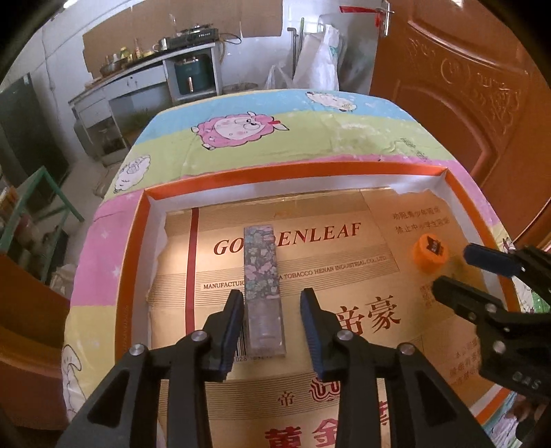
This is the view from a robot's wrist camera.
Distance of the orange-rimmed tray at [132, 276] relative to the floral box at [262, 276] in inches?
Between the floral box at [262, 276] and the orange-rimmed tray at [132, 276], the distance is 3.4in.

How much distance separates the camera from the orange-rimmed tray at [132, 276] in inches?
The orange-rimmed tray at [132, 276] lies at roughly 4.5in from the camera.

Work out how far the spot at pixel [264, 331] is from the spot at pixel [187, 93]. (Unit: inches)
Going straight from the spot at pixel [264, 331] to the spot at pixel [187, 93] covers 63.7in.

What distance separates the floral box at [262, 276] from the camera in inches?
Judging by eye, the floral box at [262, 276] is 4.5in from the camera.

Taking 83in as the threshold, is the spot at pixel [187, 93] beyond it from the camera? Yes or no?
no

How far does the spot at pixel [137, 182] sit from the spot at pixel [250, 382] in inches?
From the spot at pixel [250, 382] to the spot at pixel [137, 182] it is 9.0in.

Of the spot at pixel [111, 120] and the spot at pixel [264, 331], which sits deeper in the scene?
Comparing the spot at pixel [264, 331] and the spot at pixel [111, 120], the more distant object is the spot at pixel [111, 120].

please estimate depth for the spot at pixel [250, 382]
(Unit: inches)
From the viewpoint of this photo, the spot at pixel [250, 382] is 3.9in away.

